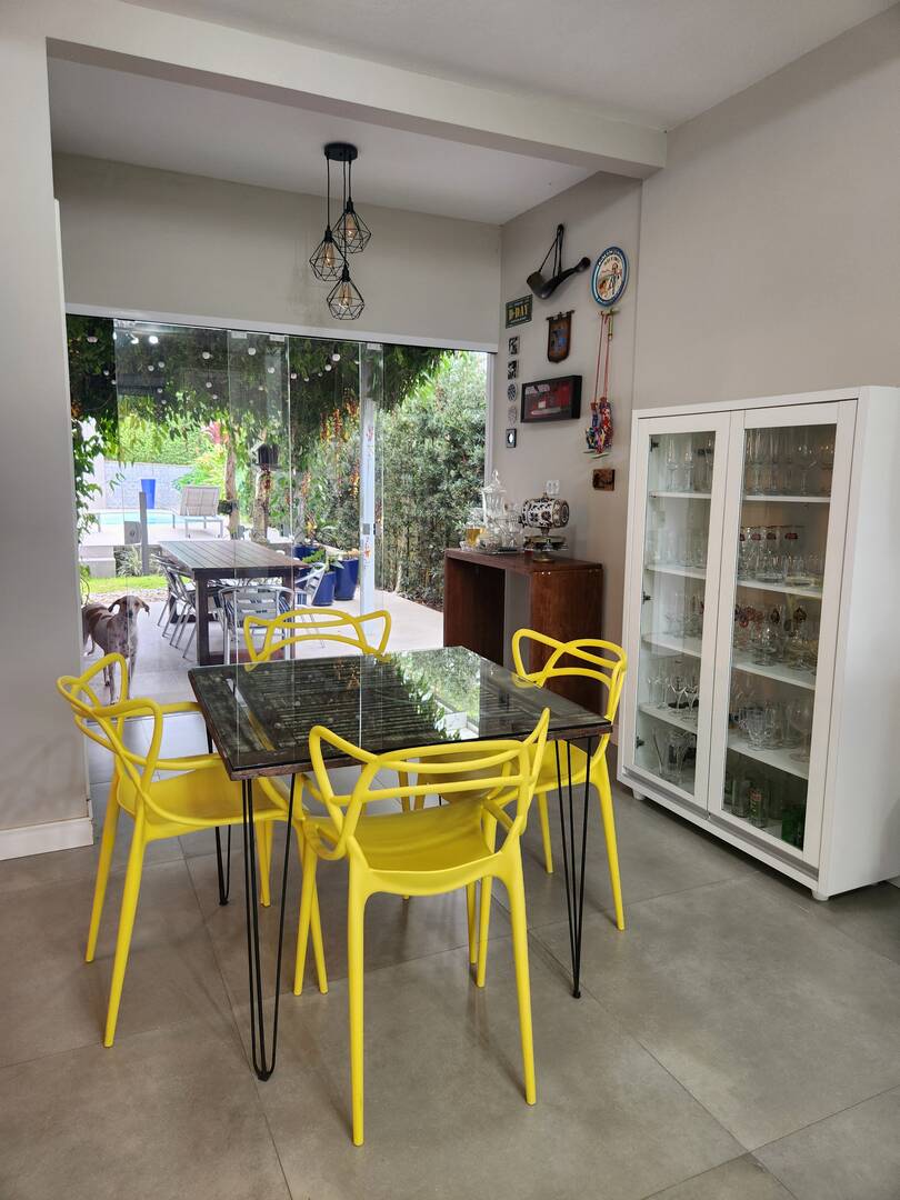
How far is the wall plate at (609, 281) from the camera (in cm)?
399.5
